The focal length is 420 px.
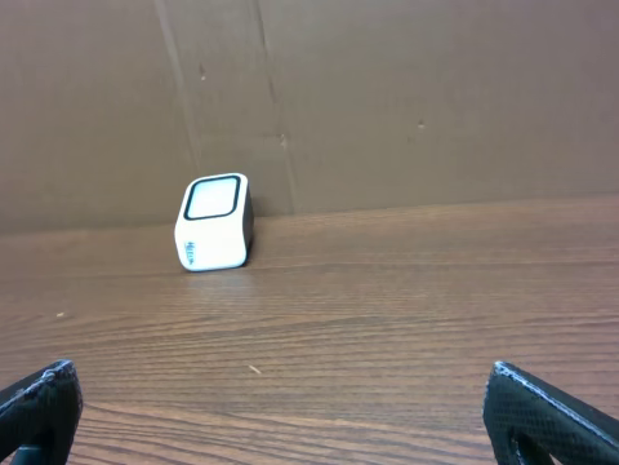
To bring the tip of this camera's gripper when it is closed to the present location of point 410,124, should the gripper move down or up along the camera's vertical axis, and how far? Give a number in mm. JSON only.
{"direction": "up", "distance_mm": 181}

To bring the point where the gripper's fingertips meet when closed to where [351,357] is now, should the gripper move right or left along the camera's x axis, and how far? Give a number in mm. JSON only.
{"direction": "right", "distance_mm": 43}

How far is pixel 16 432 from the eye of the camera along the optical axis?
70 millimetres

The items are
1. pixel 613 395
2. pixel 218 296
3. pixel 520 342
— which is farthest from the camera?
pixel 218 296

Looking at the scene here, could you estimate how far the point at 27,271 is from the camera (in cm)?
61.9

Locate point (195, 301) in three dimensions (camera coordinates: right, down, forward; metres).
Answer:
(-0.133, 0.080, 0.477)

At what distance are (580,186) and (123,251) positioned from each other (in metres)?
0.659

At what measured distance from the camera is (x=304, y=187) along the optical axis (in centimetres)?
64.6

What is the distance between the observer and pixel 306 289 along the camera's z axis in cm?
46.8

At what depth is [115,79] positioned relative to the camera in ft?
2.052

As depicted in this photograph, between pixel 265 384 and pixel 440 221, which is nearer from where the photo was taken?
pixel 265 384

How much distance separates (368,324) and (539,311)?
15.1 cm

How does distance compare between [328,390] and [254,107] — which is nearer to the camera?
[328,390]

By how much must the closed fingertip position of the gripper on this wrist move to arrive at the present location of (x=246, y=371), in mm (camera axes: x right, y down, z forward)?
(-48, 88, 270)

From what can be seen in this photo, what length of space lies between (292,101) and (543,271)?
0.378 meters

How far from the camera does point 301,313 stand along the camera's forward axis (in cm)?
43.0

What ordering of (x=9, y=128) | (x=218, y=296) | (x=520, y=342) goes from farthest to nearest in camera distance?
(x=9, y=128) → (x=218, y=296) → (x=520, y=342)

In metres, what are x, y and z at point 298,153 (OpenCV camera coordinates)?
(-0.017, -0.118, 0.624)

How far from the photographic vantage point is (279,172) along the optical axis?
2.110ft

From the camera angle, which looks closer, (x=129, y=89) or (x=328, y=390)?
(x=328, y=390)

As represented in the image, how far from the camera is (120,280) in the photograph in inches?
21.62

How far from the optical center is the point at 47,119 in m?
0.682

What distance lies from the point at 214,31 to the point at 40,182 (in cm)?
45.2

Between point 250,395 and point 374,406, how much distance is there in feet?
0.326

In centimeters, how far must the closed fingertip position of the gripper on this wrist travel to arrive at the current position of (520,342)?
32.1

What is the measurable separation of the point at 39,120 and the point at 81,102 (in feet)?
0.335

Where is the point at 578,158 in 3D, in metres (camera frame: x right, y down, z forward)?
(0.345, -0.096, 0.560)
